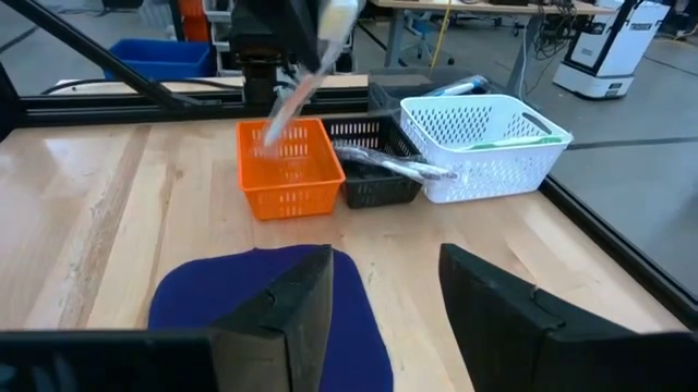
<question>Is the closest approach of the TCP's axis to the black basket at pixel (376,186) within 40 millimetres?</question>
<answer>no</answer>
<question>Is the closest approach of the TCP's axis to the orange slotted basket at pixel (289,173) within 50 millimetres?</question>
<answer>no</answer>
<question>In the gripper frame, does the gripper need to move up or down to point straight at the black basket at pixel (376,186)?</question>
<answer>down</answer>
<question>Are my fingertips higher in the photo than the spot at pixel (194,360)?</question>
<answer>yes</answer>
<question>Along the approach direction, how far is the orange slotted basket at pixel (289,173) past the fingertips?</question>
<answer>approximately 366 millimetres</answer>
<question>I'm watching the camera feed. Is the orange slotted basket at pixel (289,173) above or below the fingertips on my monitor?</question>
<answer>above</answer>
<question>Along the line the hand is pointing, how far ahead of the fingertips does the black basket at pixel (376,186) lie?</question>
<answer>approximately 290 millimetres</answer>
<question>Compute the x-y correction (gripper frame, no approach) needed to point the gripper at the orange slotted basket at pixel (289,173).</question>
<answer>left by 95 millimetres, down by 83 millimetres</answer>
